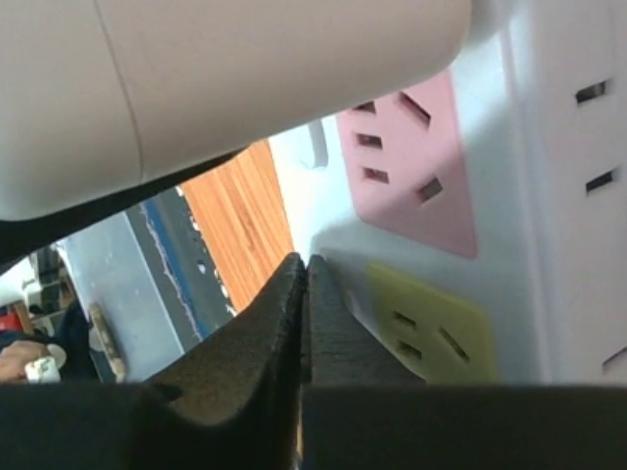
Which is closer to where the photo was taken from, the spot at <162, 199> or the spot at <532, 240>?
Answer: The spot at <532, 240> is nearer.
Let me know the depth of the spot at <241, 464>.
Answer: I'd say 54 mm.
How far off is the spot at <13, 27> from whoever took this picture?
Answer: Depth: 54 mm.
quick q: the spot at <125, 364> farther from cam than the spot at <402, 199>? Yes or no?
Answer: yes
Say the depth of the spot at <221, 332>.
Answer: Around 99 mm.
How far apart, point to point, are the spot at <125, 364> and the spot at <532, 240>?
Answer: approx 639 mm
